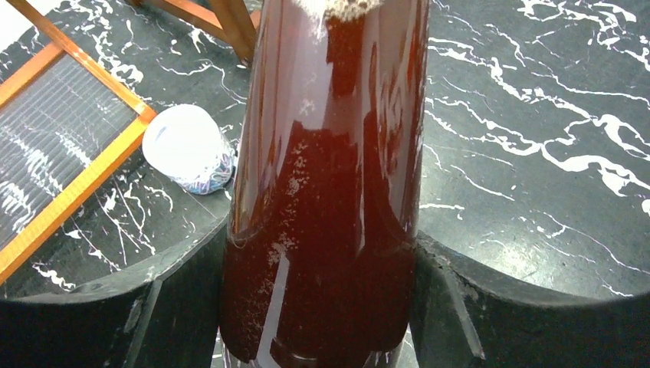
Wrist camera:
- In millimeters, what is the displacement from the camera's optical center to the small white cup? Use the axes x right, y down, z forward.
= (-102, -27, 259)
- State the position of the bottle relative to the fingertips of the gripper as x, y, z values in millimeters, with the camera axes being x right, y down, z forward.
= (2, 0, -63)
